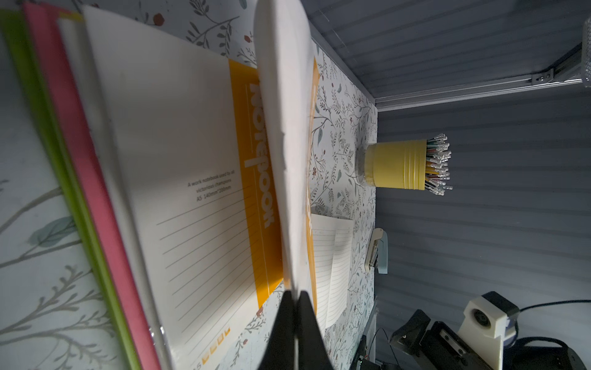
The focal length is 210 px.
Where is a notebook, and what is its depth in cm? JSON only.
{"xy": [331, 230], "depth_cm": 39.8}
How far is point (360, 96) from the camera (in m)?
0.561
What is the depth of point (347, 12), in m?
0.338
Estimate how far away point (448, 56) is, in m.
0.478
